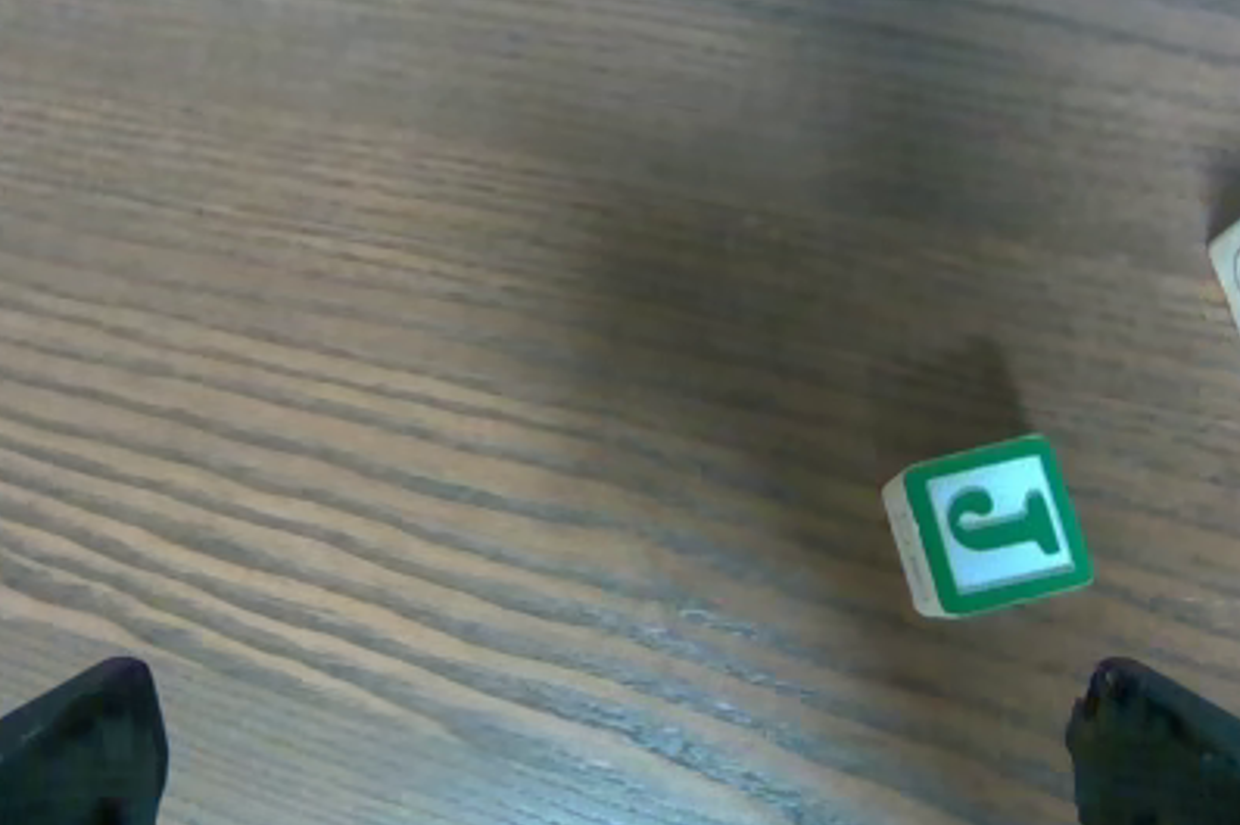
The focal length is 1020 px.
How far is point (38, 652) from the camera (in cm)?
24.6
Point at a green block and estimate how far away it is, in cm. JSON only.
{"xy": [979, 502], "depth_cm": 19.7}
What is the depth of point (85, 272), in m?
0.268
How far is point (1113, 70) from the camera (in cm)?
24.4
